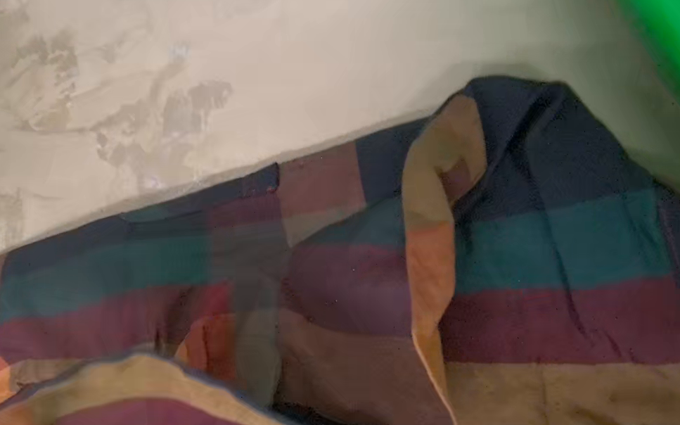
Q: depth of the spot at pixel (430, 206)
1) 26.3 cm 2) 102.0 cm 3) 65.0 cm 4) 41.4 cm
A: 1)
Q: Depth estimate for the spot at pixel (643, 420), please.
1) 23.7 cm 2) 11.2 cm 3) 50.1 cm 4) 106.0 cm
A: 1)
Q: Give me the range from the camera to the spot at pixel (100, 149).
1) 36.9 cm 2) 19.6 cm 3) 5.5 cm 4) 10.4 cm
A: 1)
